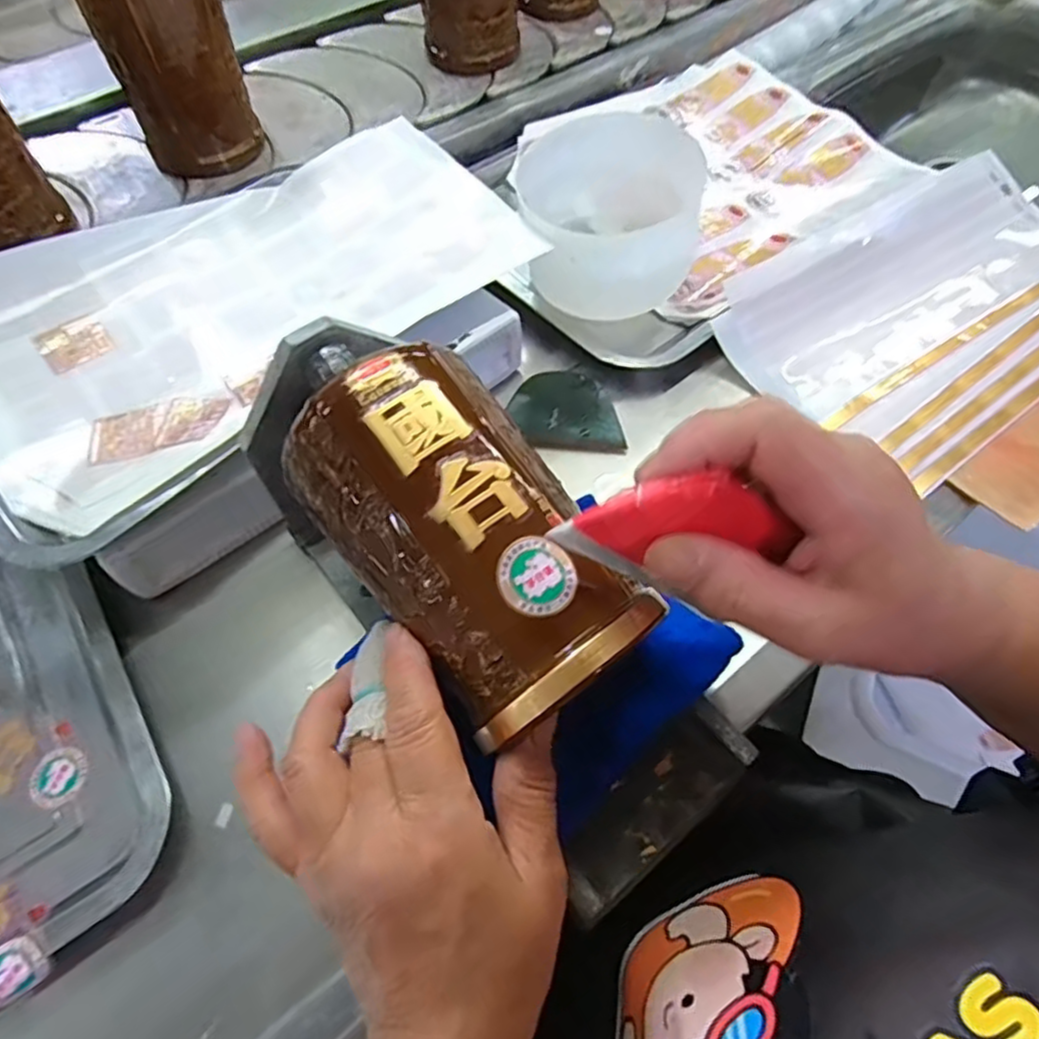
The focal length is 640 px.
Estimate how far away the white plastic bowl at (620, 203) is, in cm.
44.6
